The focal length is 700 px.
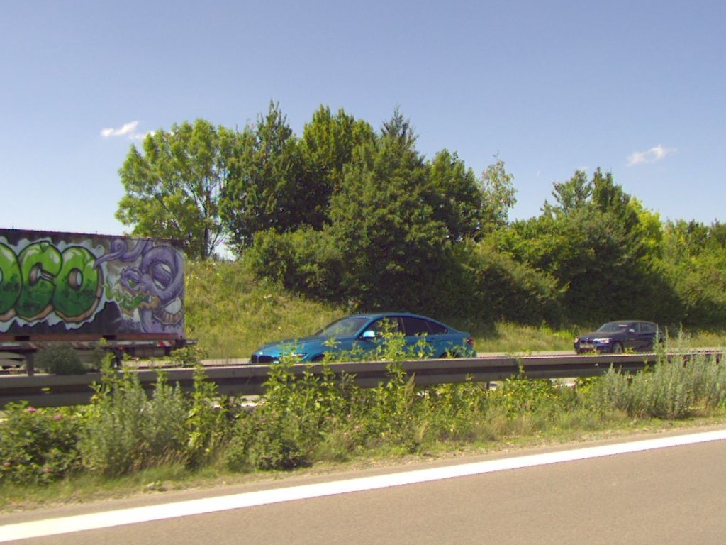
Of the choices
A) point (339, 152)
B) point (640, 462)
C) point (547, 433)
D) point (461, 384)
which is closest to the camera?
point (640, 462)

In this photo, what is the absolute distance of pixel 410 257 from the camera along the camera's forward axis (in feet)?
121

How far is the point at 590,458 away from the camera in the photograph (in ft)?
22.7

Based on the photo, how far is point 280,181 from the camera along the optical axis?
39.1 meters

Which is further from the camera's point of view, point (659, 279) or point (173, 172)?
point (659, 279)

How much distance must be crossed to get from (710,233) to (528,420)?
2819 inches

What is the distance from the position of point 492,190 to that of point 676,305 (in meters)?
15.1

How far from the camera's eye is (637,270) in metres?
49.2

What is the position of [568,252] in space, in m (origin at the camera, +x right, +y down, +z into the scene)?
(12.86, -1.20, 45.92)

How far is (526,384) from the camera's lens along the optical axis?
34.3 ft

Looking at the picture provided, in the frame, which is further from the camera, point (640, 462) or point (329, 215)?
point (329, 215)

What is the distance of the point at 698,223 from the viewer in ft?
245

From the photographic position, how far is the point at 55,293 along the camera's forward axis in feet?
53.2

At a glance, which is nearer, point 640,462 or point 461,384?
point 640,462

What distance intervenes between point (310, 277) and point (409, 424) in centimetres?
2906

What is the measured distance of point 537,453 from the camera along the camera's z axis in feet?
23.1

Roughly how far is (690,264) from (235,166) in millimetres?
38774

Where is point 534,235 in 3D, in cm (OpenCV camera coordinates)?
(1076, -226, 4606)

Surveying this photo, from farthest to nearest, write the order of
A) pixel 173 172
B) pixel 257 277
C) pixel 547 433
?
pixel 173 172
pixel 257 277
pixel 547 433

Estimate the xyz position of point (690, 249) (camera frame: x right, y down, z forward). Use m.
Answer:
(30.71, -2.01, 69.84)

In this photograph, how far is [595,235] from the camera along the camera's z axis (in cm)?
4663

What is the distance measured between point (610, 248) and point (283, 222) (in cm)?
2187

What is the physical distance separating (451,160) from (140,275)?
37.5m
